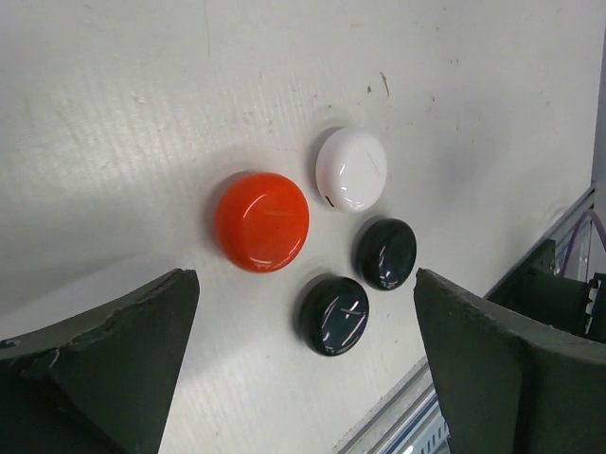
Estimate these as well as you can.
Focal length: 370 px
farther item, pixel (398, 154) vs pixel (118, 293): pixel (398, 154)
farther item, pixel (127, 233) vs pixel (306, 411): pixel (306, 411)
farther item, pixel (263, 232) vs pixel (33, 208): pixel (263, 232)
camera-to-pixel (347, 191) distance (mm): 204
real distance pixel (347, 191) to pixel (118, 293) (mm): 123
range pixel (127, 233) to pixel (263, 232) (mm): 57
